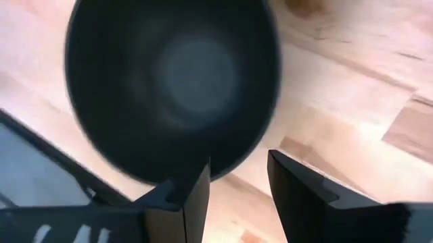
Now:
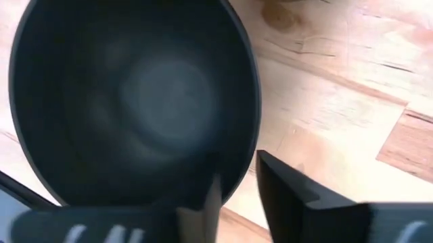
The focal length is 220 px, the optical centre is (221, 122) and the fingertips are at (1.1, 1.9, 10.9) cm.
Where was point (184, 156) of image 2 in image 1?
[203, 126]
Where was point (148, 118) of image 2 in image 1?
[174, 91]
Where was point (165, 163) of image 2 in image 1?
[186, 132]
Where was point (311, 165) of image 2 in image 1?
[321, 141]
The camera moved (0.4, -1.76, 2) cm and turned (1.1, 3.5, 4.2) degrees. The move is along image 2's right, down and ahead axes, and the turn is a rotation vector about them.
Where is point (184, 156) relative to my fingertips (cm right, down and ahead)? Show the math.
Match in image 1: (203, 126)
Lens distortion: small
Without the rotation = (203, 126) rotated by (-1.1, -3.5, -4.2) degrees = (190, 132)
Shift in y = 132 - 156 = -24 px
Pixels from centre = 132 - 122 = 10 px
Depth = (focal length × move down - pixels from centre × move ahead) / shift = (220 × (-1.76) - 10 × 2) / (-24) = (-387.2 - 20) / (-24) = -407.2 / (-24) = 17.0 cm
Right of the camera = (x - centre x) × depth / focal length = (184 - 221) × 17.0 / 220 = -2.9 cm
Down from the camera = (y - centre y) × depth / focal length = (156 - 122) × 17.0 / 220 = 2.6 cm
From the fingertips = (right, down, depth) - fingertips = (-2.9, 2.6, 17.0) - (1.1, 1.9, 10.9) = (-4.0, 0.7, 6.1) cm
Is that point where the fingertips would close? no
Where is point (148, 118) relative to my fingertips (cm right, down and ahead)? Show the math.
Match in image 1: (174, 91)
Lens distortion: small
Without the rotation = (174, 91) rotated by (-1.1, -3.5, -4.2) degrees = (158, 99)
Shift in y = 99 - 118 = -19 px
Pixels from centre = 99 - 122 = -23 px
Depth = (focal length × move down - pixels from centre × move ahead) / shift = (220 × (-1.76) - (-23) × 2) / (-19) = (-387.2 - (-46)) / (-19) = -341.2 / (-19) = 18.0 cm
Right of the camera = (x - centre x) × depth / focal length = (148 - 221) × 18.0 / 220 = -6.0 cm
Down from the camera = (y - centre y) × depth / focal length = (118 - 122) × 18.0 / 220 = -0.3 cm
From the fingertips = (right, down, depth) - fingertips = (-6.0, -0.3, 18.0) - (1.1, 1.9, 10.9) = (-7.1, -2.2, 7.1) cm
Is that point where the fingertips would close? no
